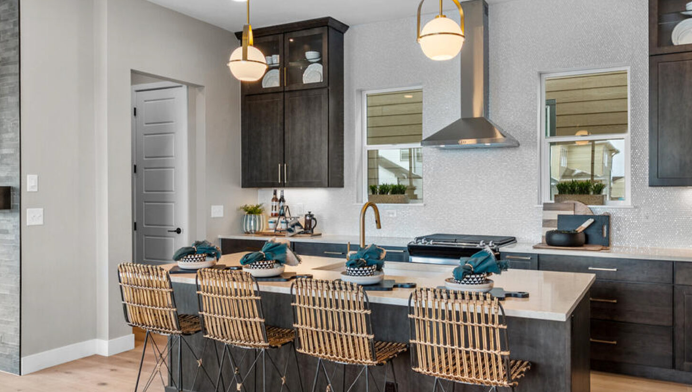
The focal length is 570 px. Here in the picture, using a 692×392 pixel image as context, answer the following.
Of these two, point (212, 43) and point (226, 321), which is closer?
point (226, 321)

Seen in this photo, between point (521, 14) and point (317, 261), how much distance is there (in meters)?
2.87

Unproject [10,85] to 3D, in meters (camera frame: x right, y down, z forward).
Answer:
(-2.42, -0.79, 4.30)

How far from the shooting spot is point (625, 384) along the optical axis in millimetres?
3771

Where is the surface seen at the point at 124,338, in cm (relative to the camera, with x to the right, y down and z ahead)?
(-182, 118, 478)

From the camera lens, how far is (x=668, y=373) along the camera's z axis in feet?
12.4

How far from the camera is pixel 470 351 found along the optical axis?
6.94 ft

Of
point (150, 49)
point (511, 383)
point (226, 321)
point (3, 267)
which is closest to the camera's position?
point (511, 383)

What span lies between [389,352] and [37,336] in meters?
3.09

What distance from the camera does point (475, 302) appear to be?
6.82ft

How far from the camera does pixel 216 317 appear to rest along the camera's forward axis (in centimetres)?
272

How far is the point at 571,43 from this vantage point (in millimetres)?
4647

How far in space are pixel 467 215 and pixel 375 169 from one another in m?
1.13

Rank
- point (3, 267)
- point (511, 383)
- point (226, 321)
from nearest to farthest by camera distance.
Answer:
point (511, 383), point (226, 321), point (3, 267)

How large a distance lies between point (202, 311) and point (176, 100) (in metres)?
3.51

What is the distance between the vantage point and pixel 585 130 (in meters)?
4.69

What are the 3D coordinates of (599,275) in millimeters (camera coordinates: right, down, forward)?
(1842, 579, 3988)

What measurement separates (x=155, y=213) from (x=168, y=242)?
14.6 inches

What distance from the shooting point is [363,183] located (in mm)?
5746

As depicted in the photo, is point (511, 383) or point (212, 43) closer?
point (511, 383)

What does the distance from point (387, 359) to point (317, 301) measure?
1.27 ft

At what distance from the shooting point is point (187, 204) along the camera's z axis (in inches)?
223
